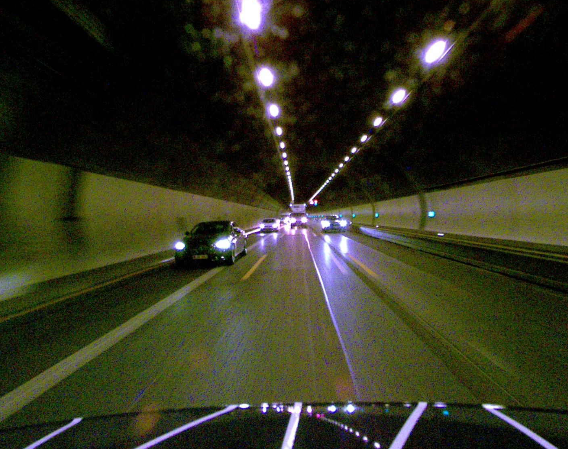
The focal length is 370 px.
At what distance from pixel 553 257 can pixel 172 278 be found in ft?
39.9

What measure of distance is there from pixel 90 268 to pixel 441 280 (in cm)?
992

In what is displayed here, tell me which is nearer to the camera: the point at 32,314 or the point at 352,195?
the point at 32,314

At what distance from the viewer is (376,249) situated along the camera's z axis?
641 inches

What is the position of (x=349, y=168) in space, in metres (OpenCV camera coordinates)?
(8.04, -6.77, 43.75)

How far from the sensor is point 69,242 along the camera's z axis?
35.3 feet

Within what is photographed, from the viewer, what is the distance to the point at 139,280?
10.5 meters

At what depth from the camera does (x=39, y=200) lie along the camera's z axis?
962cm

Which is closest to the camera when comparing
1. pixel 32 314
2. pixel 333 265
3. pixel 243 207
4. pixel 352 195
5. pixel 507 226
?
pixel 32 314

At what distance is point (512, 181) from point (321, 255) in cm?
995

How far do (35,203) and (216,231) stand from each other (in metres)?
6.81

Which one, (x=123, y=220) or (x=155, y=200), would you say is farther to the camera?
(x=155, y=200)

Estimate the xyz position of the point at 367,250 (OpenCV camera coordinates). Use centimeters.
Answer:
(370, 115, 1598)

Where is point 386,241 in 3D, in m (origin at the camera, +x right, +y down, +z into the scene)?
(5.84, 0.95, 20.61)

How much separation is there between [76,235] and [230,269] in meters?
4.61

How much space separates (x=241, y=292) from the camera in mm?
8337

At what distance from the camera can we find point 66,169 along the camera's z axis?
10.4 m

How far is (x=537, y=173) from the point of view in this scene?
14916 mm

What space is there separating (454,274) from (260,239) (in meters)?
18.0

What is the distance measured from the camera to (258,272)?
11.2 meters

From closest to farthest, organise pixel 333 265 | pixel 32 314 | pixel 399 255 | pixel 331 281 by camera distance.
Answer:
pixel 32 314 → pixel 331 281 → pixel 333 265 → pixel 399 255

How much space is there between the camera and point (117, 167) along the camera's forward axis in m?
12.9

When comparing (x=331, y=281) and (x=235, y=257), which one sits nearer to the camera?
(x=331, y=281)
